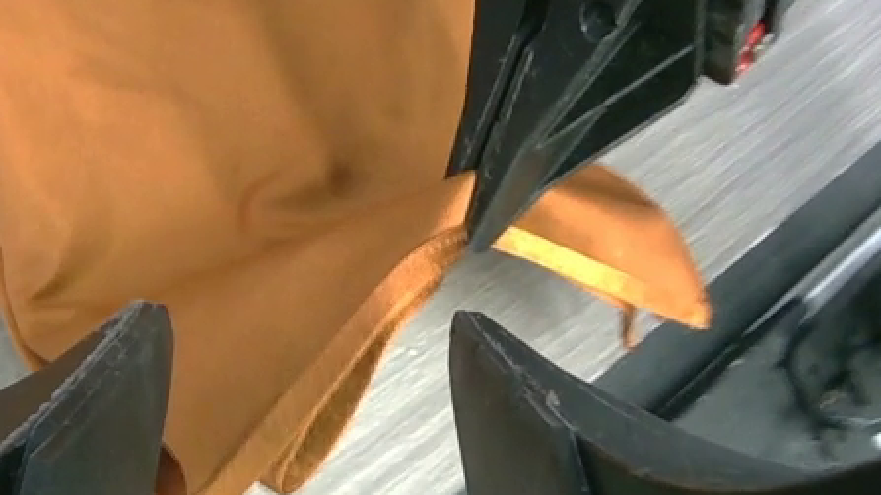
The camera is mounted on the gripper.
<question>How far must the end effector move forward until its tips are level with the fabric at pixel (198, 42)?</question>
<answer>144mm</answer>
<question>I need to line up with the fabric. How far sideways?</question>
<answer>40mm left</answer>
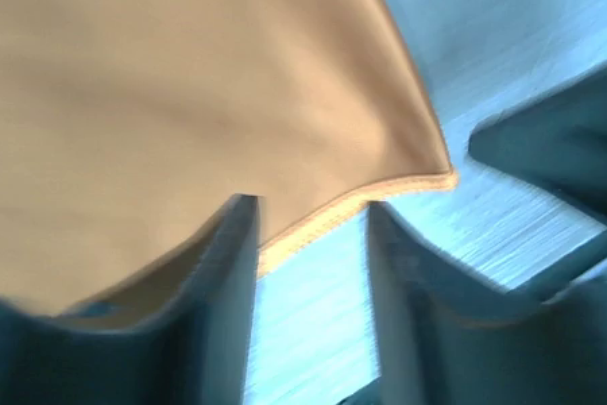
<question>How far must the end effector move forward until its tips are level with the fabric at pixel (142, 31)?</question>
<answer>74mm</answer>
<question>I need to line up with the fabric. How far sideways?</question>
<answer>62mm left</answer>
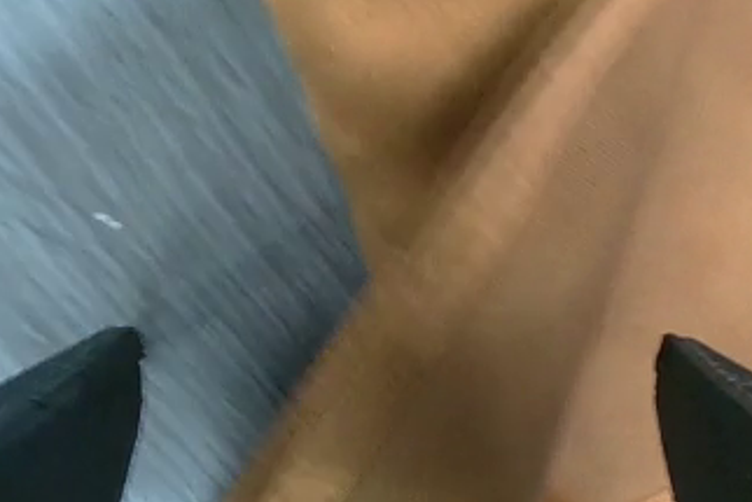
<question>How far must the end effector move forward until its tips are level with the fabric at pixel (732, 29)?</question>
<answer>57mm</answer>
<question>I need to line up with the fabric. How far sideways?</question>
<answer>61mm right</answer>
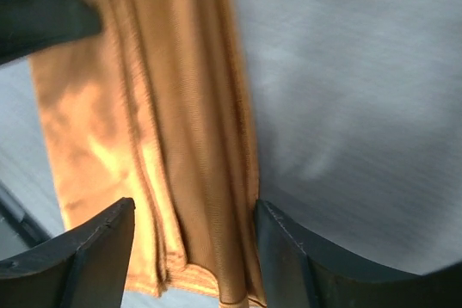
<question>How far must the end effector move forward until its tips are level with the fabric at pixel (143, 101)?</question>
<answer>53mm</answer>
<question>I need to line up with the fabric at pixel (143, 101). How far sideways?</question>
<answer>26mm left</answer>
